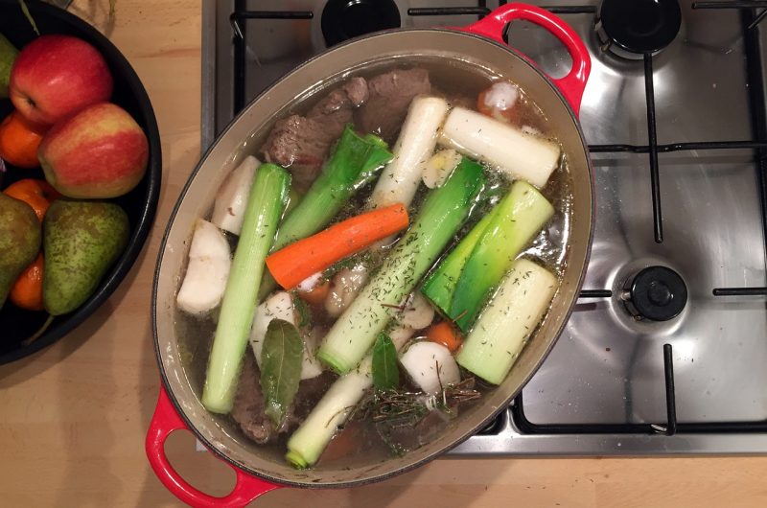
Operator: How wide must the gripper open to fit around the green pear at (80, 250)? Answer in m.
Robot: 0.052
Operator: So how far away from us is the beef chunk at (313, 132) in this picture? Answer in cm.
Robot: 68.2
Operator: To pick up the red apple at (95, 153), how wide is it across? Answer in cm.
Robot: 7.5
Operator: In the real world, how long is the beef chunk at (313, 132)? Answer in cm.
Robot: 8.5
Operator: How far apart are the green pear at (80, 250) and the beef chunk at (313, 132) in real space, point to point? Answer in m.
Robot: 0.183
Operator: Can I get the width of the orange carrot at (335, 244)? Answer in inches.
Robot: 0.9
